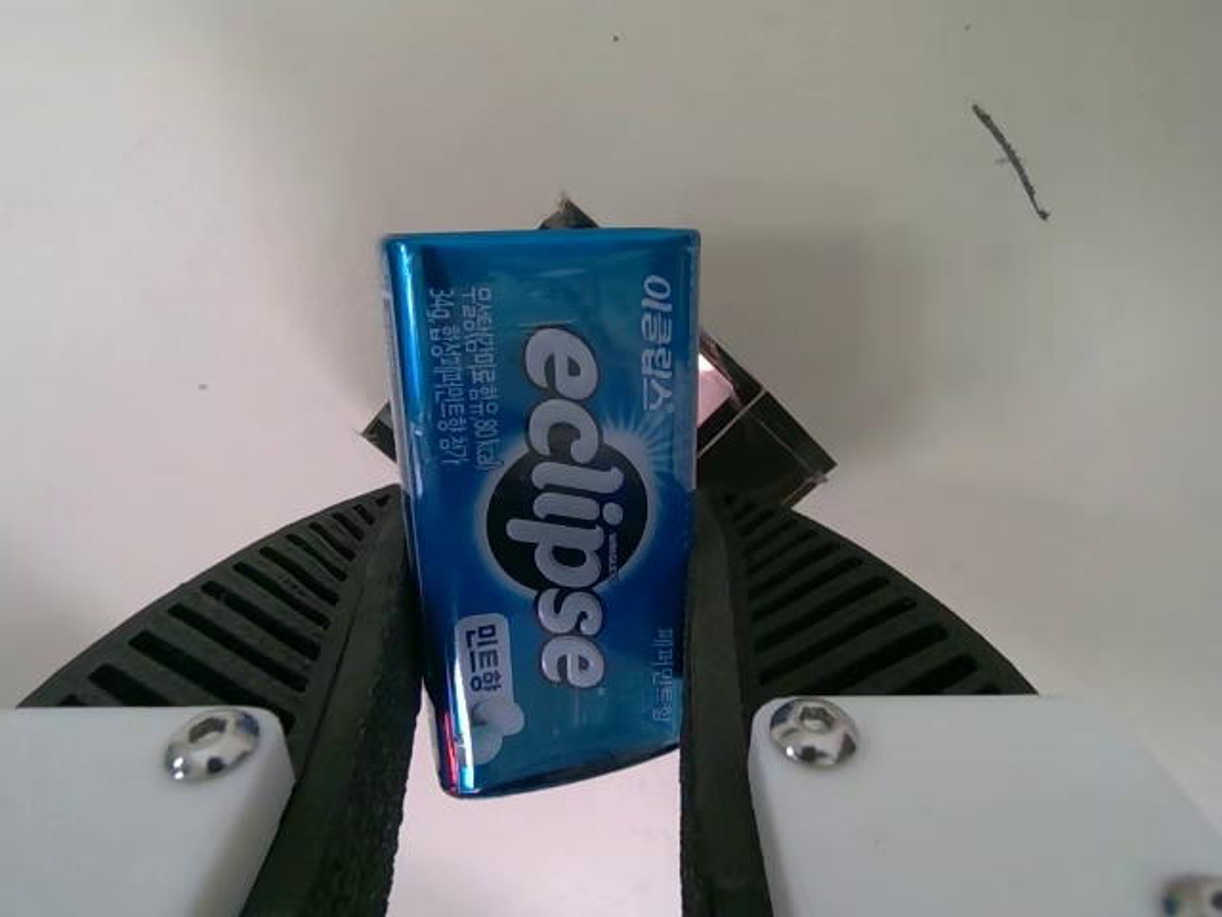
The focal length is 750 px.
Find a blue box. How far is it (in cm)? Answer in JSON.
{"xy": [545, 352], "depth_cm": 9.1}
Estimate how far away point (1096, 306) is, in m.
0.131
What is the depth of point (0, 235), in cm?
13.7
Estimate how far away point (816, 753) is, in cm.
6.0
